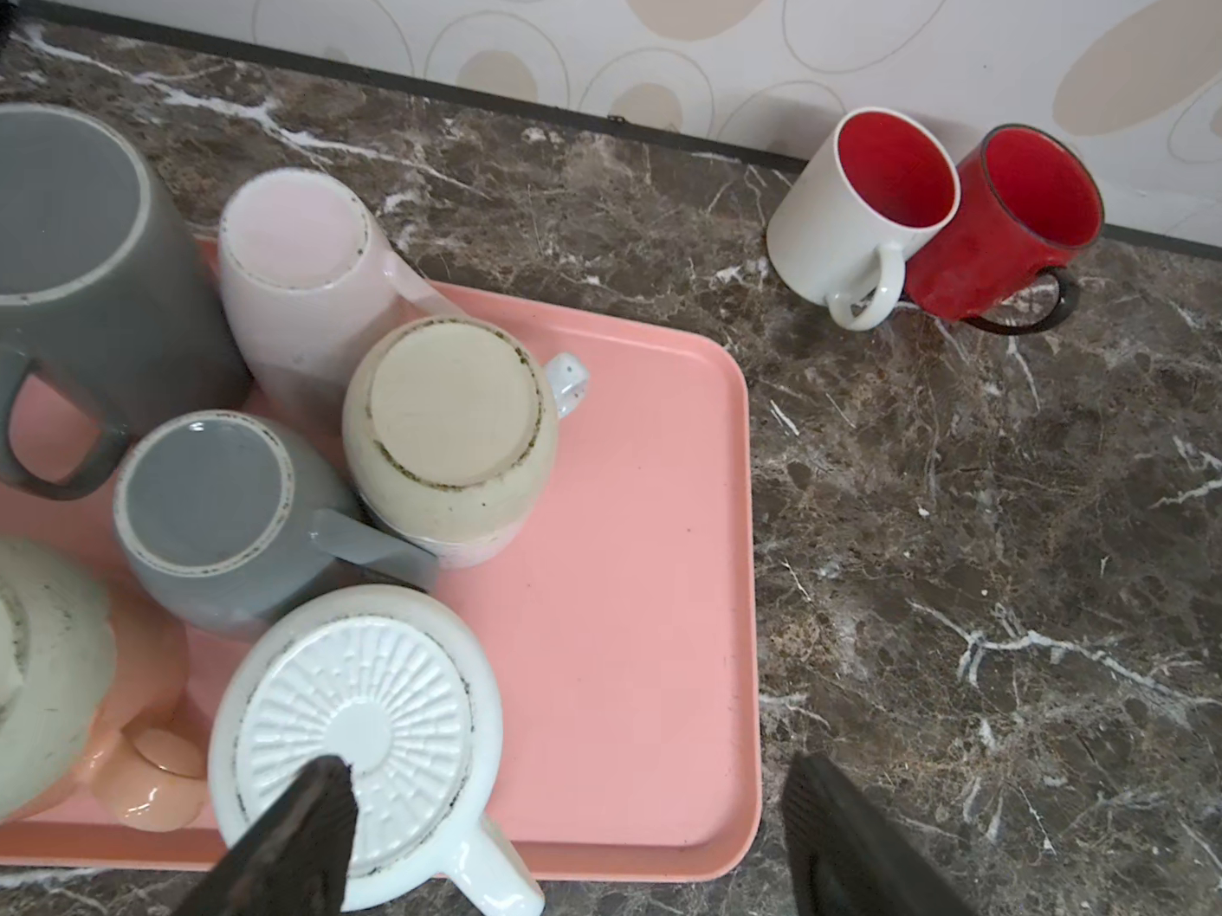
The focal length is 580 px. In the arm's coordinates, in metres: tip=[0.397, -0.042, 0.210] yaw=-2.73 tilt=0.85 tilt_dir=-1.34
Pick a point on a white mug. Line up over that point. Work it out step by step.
White mug: at (314, 277)
Where the gripper would land: (498, 748)
Error right in the image ≈ -0.076 m
Error up in the image ≈ 0.152 m
Image right, in the arm's axes = (cos(yaw), sin(yaw)) = (cos(-2.73), sin(-2.73)) = (-0.916, -0.400)
Image up, in the arm's axes = (-sin(yaw), cos(yaw)) = (0.400, -0.916)
Move = error right · image right + error up · image up = -0.076 · (-0.916, -0.400) + 0.152 · (0.400, -0.916) = (0.130, -0.109) m
New position = tip + move = (0.397, -0.042) + (0.130, -0.109) = (0.527, -0.151) m
Length of the move = √(0.130² + (-0.109)²) = 0.170 m
Lined up before the move (within 0.02 m)? 0.170 ≥ 0.02, so no
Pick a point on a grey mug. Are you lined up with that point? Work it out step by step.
Grey mug: at (32, 227)
Where the gripper would land: (498, 748)
Error right in the image ≈ -0.161 m
Error up in the image ≈ 0.151 m
Image right, in the arm's axes = (cos(yaw), sin(yaw)) = (cos(-2.73), sin(-2.73)) = (-0.916, -0.400)
Image up, in the arm's axes = (-sin(yaw), cos(yaw)) = (0.400, -0.916)
Move = error right · image right + error up · image up = -0.161 · (-0.916, -0.400) + 0.151 · (0.400, -0.916) = (0.208, -0.074) m
New position = tip + move = (0.397, -0.042) + (0.208, -0.074) = (0.605, -0.116) m
Length of the move = √(0.208² + (-0.074)²) = 0.221 m
Lined up (within 0.02 m)? 0.221 ≥ 0.02, so no
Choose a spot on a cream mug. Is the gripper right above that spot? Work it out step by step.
Cream mug: at (453, 410)
Where the gripper would land: (498, 748)
Error right in the image ≈ -0.022 m
Error up in the image ≈ 0.110 m
Image right, in the arm's axes = (cos(yaw), sin(yaw)) = (cos(-2.73), sin(-2.73)) = (-0.916, -0.400)
Image up, in the arm's axes = (-sin(yaw), cos(yaw)) = (0.400, -0.916)
Move = error right · image right + error up · image up = -0.022 · (-0.916, -0.400) + 0.110 · (0.400, -0.916) = (0.064, -0.092) m
New position = tip + move = (0.397, -0.042) + (0.064, -0.092) = (0.461, -0.134) m
Length of the move = √(0.064² + (-0.092)²) = 0.112 m
Lined up (within 0.02 m)? 0.112 ≥ 0.02, so no
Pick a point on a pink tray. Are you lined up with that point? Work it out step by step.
Pink tray: at (609, 613)
Where the gripper would land: (498, 748)
Error right in the image ≈ 0.064 m
Error up in the image ≈ 0.054 m
Image right, in the arm's axes = (cos(yaw), sin(yaw)) = (cos(-2.73), sin(-2.73)) = (-0.916, -0.400)
Image up, in the arm's axes = (-sin(yaw), cos(yaw)) = (0.400, -0.916)
Move = error right · image right + error up · image up = 0.064 · (-0.916, -0.400) + 0.054 · (0.400, -0.916) = (-0.037, -0.075) m
New position = tip + move = (0.397, -0.042) + (-0.037, -0.075) = (0.360, -0.117) m
Length of the move = √((-0.037)² + (-0.075)²) = 0.084 m
Lined up (within 0.02 m)? 0.084 ≥ 0.02, so no
